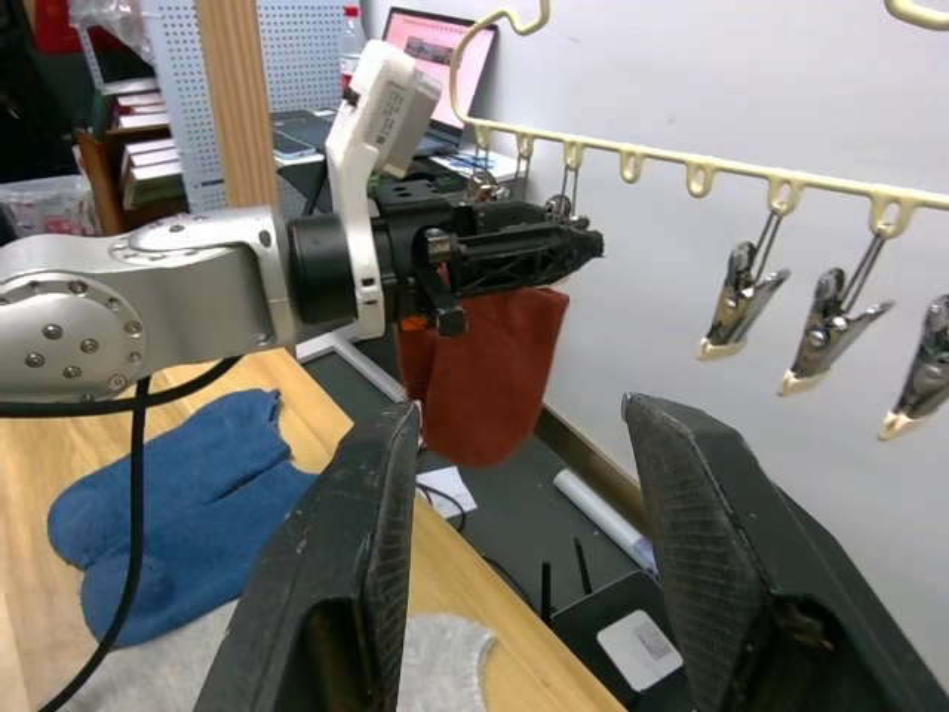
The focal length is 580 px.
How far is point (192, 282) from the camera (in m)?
0.224
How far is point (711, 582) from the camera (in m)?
0.070
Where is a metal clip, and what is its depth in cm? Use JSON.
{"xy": [746, 295], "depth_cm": 22.9}
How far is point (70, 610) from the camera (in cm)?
32.8
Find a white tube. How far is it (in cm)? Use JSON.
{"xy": [638, 548], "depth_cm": 107.4}
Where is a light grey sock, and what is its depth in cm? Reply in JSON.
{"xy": [156, 675], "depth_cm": 29.7}
